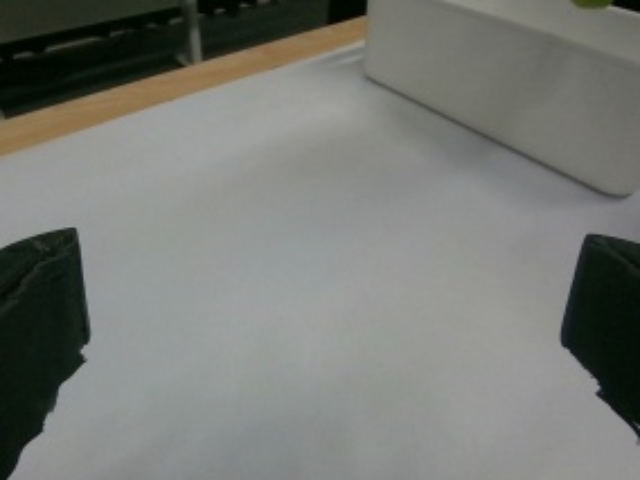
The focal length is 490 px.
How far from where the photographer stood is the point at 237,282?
0.928 feet

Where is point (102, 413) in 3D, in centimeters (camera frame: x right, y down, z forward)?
(-10.0, 8.0, 21.8)

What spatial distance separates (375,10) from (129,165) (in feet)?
0.839

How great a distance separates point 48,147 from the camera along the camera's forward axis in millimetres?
370

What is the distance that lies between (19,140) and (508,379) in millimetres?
416

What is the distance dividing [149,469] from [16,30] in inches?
66.22

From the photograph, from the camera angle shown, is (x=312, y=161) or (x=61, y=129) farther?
(x=61, y=129)

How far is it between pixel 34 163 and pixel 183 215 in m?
0.134

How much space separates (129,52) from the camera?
197.2cm

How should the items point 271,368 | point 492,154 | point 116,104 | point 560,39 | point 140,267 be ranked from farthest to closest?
point 116,104 > point 492,154 > point 560,39 > point 140,267 > point 271,368

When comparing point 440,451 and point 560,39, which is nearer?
point 440,451

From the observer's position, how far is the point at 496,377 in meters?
0.253

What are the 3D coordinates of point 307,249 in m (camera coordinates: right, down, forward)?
(-0.008, 0.006, 0.307)

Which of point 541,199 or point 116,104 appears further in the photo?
point 116,104

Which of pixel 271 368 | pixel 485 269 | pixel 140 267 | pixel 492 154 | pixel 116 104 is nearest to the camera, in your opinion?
pixel 271 368

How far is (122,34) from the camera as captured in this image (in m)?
2.052

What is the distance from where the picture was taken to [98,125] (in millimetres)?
432

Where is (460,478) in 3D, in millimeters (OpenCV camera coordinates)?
(59, 102, 215)

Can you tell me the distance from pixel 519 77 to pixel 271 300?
251 mm

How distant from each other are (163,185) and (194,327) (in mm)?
130

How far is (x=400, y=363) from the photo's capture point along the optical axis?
0.829 ft

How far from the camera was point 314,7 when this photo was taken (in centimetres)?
250.5

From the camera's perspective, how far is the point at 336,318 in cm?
27.0
